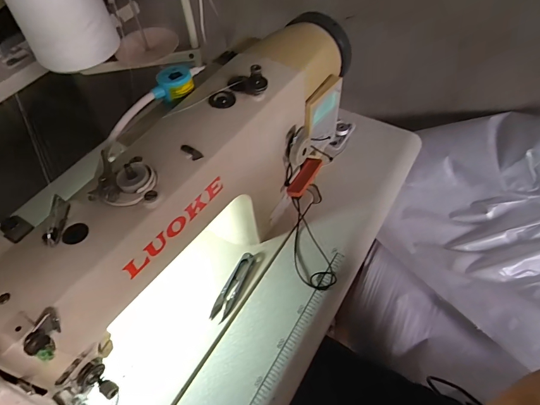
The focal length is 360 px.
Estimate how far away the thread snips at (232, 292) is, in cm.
48.7
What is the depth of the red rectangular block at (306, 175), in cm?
50.9
